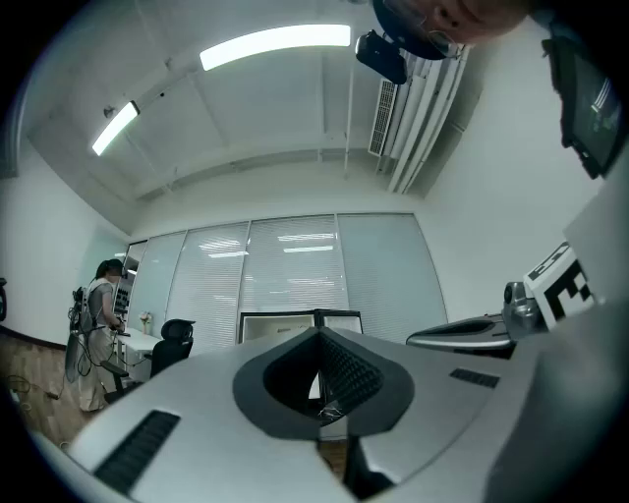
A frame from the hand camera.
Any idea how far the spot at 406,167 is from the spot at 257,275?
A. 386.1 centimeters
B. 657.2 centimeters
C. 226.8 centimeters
C. 226.8 centimeters
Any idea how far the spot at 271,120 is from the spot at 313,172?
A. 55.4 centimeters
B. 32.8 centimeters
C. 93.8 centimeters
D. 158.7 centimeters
C. 93.8 centimeters
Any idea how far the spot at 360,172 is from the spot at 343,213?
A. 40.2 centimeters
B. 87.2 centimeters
B. 87.2 centimeters
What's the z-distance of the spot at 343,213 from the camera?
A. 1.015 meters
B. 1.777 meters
B. 1.777 meters
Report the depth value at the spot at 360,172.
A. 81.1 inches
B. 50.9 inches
A. 81.1 inches
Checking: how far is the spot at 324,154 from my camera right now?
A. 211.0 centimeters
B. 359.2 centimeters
A. 211.0 centimeters
